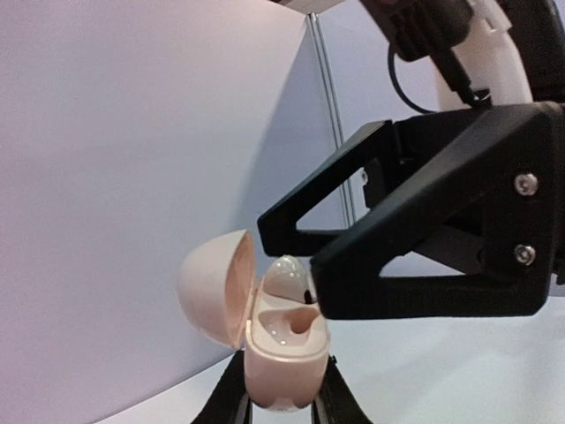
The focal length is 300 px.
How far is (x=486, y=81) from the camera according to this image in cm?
9.1

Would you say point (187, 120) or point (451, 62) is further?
point (187, 120)

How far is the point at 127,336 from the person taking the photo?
1.624ft

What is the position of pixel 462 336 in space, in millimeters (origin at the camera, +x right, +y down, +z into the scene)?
(395, 279, 530)

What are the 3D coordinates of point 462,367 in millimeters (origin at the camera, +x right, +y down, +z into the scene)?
(342, 302, 438)

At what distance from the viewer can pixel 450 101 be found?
107mm

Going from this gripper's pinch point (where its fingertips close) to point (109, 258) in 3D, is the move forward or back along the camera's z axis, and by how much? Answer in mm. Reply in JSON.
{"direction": "forward", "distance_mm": 393}

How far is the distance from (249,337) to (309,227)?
81.1 cm

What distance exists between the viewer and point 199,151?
62.6cm

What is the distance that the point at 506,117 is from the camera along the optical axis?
0.065 meters

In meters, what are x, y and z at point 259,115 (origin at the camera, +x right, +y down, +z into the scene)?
(-0.054, -0.235, 0.744)

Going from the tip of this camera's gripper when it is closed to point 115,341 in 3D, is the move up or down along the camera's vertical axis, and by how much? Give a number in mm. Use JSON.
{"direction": "down", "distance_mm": 203}

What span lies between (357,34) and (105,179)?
2.715ft

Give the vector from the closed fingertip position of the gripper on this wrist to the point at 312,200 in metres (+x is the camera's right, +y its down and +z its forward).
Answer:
(0.012, -0.055, 0.023)

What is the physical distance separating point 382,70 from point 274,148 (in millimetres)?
414

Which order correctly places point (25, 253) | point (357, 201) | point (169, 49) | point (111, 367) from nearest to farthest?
point (25, 253) < point (111, 367) < point (169, 49) < point (357, 201)

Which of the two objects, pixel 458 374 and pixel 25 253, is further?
pixel 458 374

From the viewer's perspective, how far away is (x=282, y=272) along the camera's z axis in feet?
0.275

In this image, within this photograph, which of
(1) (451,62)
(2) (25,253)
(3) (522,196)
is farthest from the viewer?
(2) (25,253)

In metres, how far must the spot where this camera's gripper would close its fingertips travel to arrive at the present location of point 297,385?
0.036

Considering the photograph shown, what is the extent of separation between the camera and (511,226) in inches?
2.71

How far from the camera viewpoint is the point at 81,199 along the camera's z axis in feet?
1.487

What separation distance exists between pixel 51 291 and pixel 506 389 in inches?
31.44

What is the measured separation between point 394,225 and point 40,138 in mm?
569

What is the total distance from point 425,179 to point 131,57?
0.629m

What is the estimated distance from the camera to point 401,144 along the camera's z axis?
128mm

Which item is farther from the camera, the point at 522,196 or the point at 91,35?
the point at 91,35
